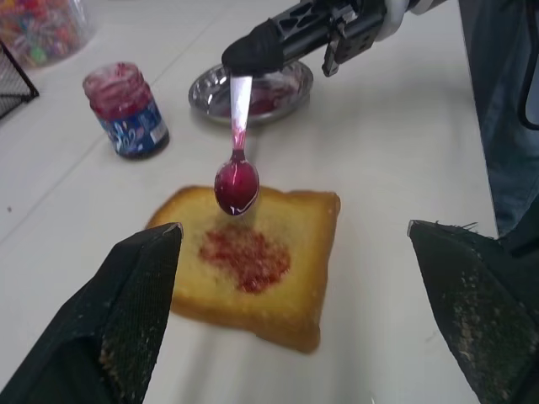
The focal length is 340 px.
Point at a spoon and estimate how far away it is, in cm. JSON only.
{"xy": [237, 185], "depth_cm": 22.8}
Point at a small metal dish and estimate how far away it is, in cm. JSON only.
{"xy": [280, 92], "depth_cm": 38.7}
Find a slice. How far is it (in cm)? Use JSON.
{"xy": [251, 273], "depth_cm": 21.4}
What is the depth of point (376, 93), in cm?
36.5
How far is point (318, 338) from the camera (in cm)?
19.6
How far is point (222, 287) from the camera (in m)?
0.21
